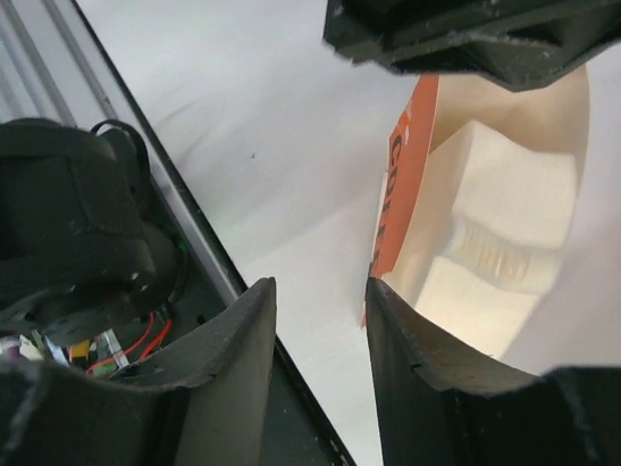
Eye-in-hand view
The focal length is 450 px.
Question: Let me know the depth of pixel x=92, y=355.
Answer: about 29.2 cm

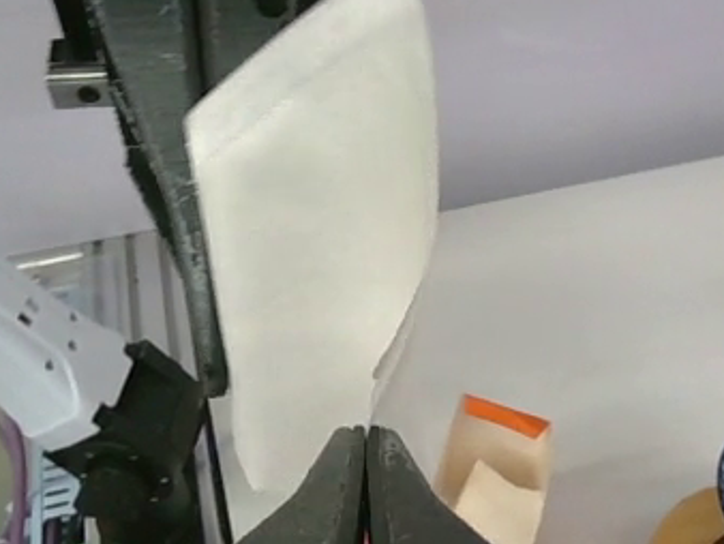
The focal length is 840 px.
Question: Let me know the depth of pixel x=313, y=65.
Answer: about 13.2 cm

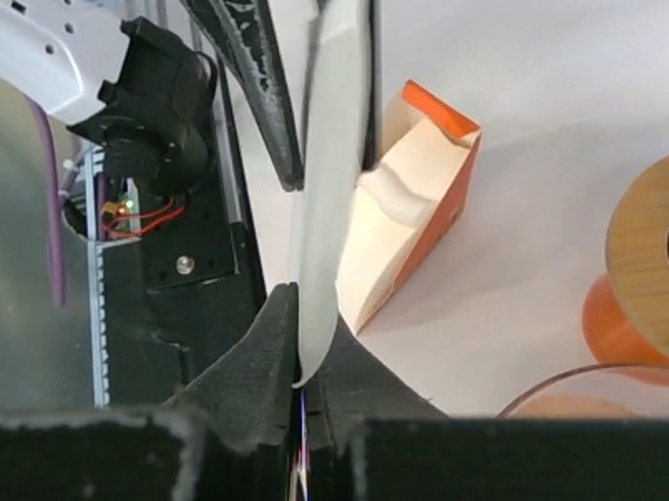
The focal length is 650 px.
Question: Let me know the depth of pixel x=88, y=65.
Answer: about 37.2 cm

